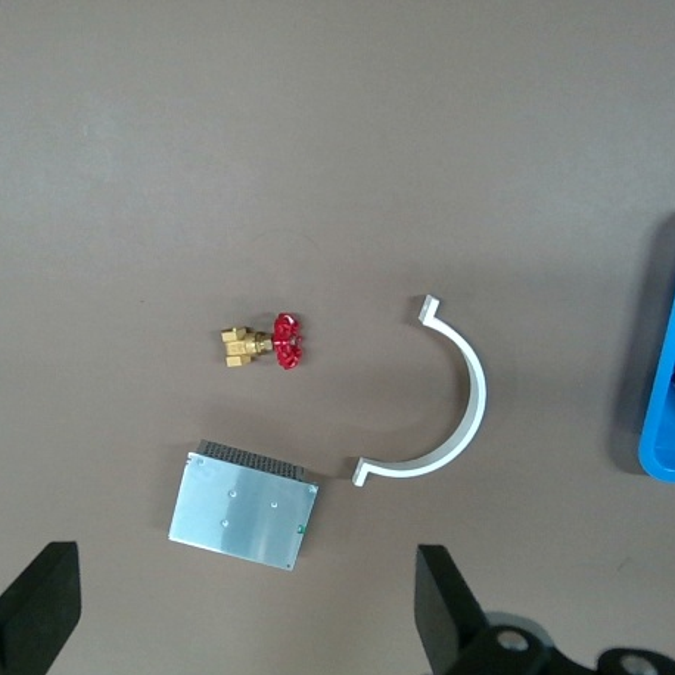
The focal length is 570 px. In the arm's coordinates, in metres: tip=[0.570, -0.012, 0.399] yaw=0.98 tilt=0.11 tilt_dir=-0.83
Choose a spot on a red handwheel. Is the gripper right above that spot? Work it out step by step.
Red handwheel: pixel (286, 339)
Going straight down, the gripper lands at: (281, 353)
Error right in the image ≈ 0.004 m
Error up in the image ≈ 0.012 m
Image right, in the arm's axes = (cos(yaw), sin(yaw)) = (cos(0.98), sin(0.98)) = (0.557, 0.830)
Image up, in the arm's axes = (-sin(yaw), cos(yaw)) = (-0.830, 0.557)
Move = error right × image right + error up × image up = 0.004 × (0.557, 0.830) + 0.012 × (-0.830, 0.557) = (-0.008, 0.010) m
Goal = tip + move = (0.570, -0.012) + (-0.008, 0.010) = (0.562, -0.002) m
Distance to move = √((-0.008)² + 0.010²) = 0.013 m
Lined up (within 0.02 m)? 0.013 < 0.02, so yes
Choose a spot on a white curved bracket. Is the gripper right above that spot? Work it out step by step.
White curved bracket: pixel (401, 470)
Going straight down, the gripper lands at: (281, 353)
Error right in the image ≈ 0.115 m
Error up in the image ≈ -0.124 m
Image right, in the arm's axes = (cos(yaw), sin(yaw)) = (cos(0.98), sin(0.98)) = (0.557, 0.830)
Image up, in the arm's axes = (-sin(yaw), cos(yaw)) = (-0.830, 0.557)
Move = error right × image right + error up × image up = 0.115 × (0.557, 0.830) + (-0.124) × (-0.830, 0.557) = (0.167, 0.026) m
Goal = tip + move = (0.570, -0.012) + (0.167, 0.026) = (0.737, 0.014) m
Distance to move = √(0.167² + 0.026²) = 0.169 m
Lined up (within 0.02 m)? 0.169 ≥ 0.02, so no
